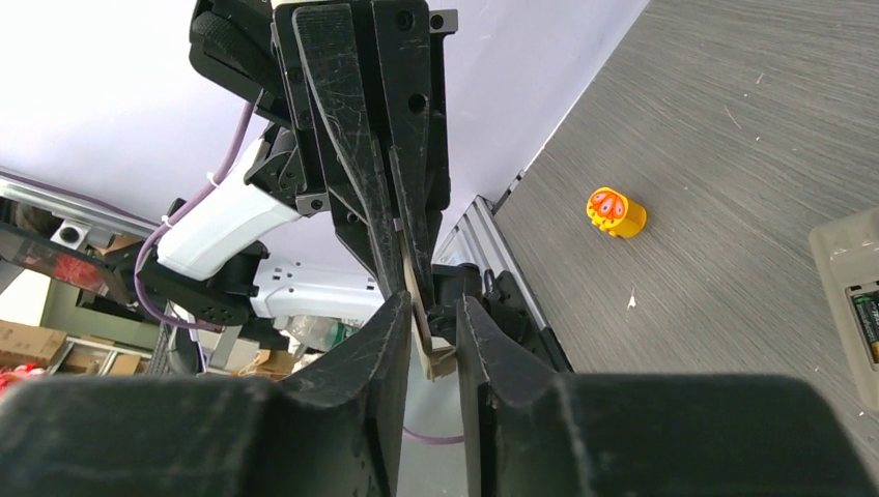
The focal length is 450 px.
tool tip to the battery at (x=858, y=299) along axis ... 0.077m
